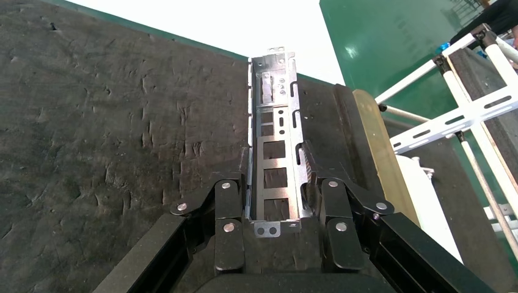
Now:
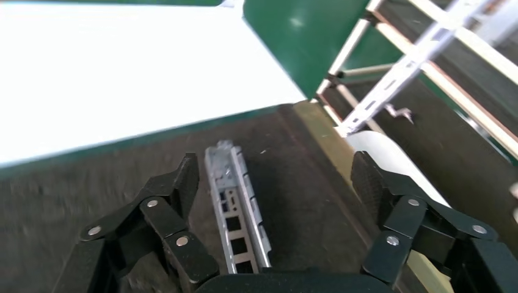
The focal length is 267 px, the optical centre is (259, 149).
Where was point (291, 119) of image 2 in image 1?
[344, 101]
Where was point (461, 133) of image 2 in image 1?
[475, 218]
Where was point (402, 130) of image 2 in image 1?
hidden
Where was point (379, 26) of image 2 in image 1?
[445, 72]
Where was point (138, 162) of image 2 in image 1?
[172, 58]
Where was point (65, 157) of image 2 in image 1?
[94, 11]
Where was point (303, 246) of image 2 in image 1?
[313, 235]
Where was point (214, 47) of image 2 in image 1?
[283, 13]
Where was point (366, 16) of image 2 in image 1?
[437, 59]
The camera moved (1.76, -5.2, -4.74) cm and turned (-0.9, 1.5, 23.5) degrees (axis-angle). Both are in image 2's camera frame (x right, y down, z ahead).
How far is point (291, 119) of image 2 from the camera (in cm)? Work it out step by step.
In image 1: (344, 101)
Lens distortion: small
With the camera's turn undone = (344, 101) rotated by (0.9, -1.5, -23.5) degrees = (310, 69)
Parallax in y = 69 − 119 = -50 px
Pixels from centre = 69 − 149 = -80 px
Depth = (focal length × move down − pixels from centre × move ahead) / parallax = (267 × (-5.2) − (-80) × (-4.74)) / (-50) = (-1388.4 − 379.2) / (-50) = -1767.6 / (-50) = 35.4 cm
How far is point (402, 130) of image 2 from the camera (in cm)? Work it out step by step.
In image 1: hidden, so can't triangulate
Estimated depth ≈ 127.9 cm
